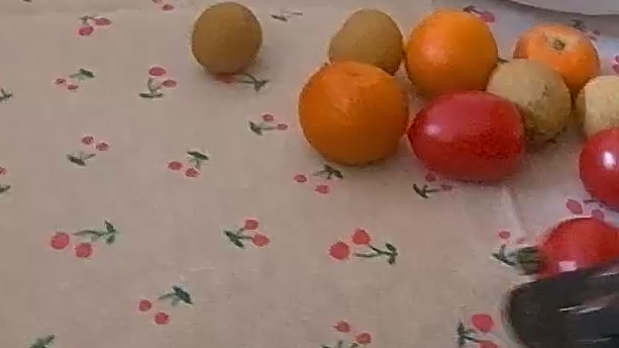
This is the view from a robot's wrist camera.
To lose sight of the cherry-print cloth at (10, 230) as quickly as possible by panning, which way should the camera go, left or right? right
If the orange at (352, 106) and the oval tomato at (465, 134) were accidentally swapped, on which side of the oval tomato at (465, 134) would the orange at (352, 106) then be, right or left? right
